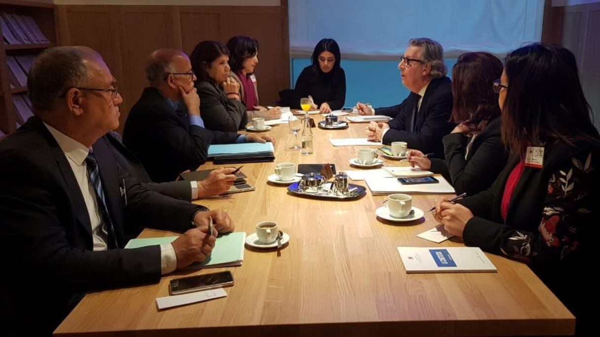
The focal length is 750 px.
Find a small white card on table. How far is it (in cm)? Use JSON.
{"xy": [189, 298], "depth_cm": 174.3}
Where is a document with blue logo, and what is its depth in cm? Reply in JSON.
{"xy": [444, 260], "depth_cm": 188.8}
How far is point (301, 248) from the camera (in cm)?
198.7
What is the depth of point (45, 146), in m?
1.927
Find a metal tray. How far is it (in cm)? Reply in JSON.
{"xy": [327, 188], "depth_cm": 246.7}
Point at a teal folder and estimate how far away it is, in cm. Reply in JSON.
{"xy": [218, 255], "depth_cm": 194.3}
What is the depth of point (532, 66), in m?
2.019
